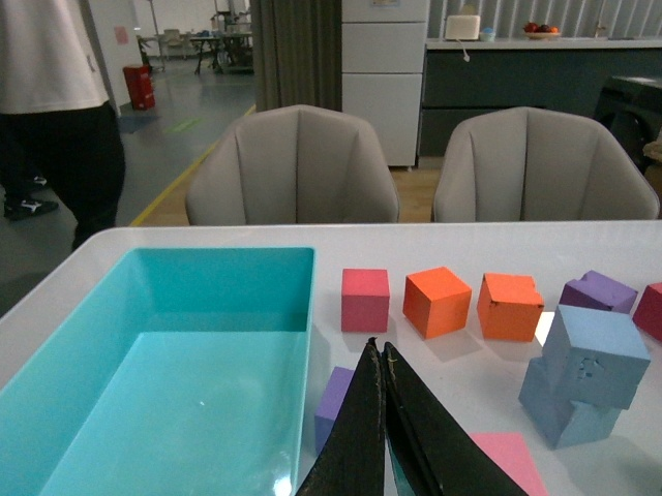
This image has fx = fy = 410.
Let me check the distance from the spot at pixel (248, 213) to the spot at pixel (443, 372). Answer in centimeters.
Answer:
66.9 centimeters.
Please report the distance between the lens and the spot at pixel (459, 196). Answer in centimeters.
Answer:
93.8 centimeters.
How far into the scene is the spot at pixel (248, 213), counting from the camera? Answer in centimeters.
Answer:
100.5 centimeters.
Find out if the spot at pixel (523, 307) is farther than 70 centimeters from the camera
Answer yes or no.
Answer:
No.
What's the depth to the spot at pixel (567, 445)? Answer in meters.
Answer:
0.384 meters.
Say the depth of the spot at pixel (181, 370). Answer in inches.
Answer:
18.8 inches.
